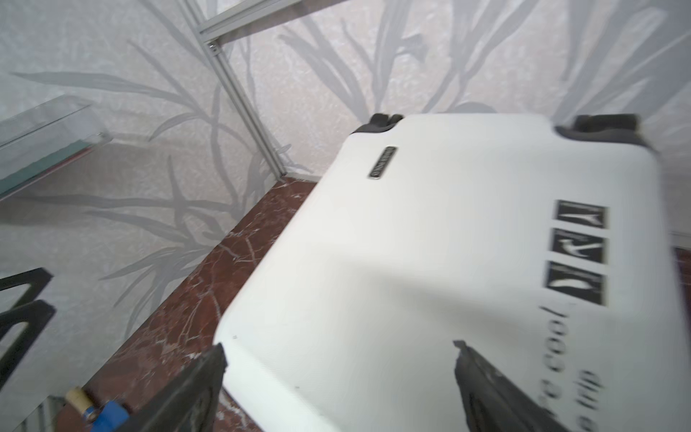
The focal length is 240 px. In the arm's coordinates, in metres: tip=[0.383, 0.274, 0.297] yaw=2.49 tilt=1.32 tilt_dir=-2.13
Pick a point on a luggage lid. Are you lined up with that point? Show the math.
Luggage lid: pixel (430, 243)
Going straight down, the gripper lands at: (374, 404)
Error right in the image ≈ 0.059 m
Error up in the image ≈ 0.096 m
Image right, in the arm's axes = (cos(yaw), sin(yaw)) = (cos(2.49), sin(2.49)) = (-0.795, 0.606)
Image up, in the arm's axes = (-sin(yaw), cos(yaw)) = (-0.606, -0.795)
Move = error right × image right + error up × image up = 0.059 × (-0.795, 0.606) + 0.096 × (-0.606, -0.795) = (-0.105, -0.041) m
Goal = tip + move = (0.383, 0.274) + (-0.105, -0.041) = (0.278, 0.233) m
Length of the move = √((-0.105)² + (-0.041)²) = 0.113 m
Lined up (within 0.02 m)? 0.113 ≥ 0.02, so no
